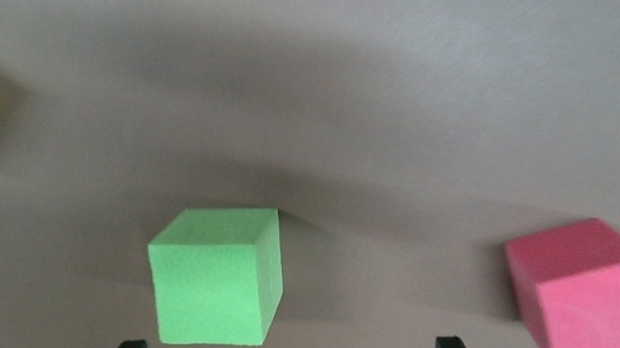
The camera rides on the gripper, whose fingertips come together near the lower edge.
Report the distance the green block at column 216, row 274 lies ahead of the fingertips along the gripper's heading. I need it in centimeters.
Only counting the approach direction, the green block at column 216, row 274 is forward of the fingertip plane by 8.8 cm.

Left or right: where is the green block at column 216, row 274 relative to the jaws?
The lateral correction needed for the green block at column 216, row 274 is to the left.

